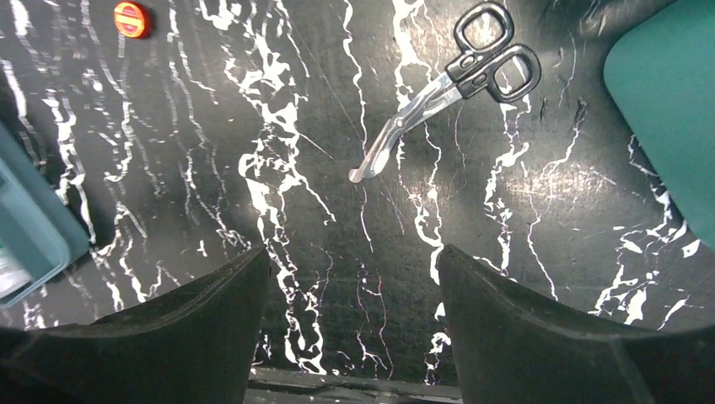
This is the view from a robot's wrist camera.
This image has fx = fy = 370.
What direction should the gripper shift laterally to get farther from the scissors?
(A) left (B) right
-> A
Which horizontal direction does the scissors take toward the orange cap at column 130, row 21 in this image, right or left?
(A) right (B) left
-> B
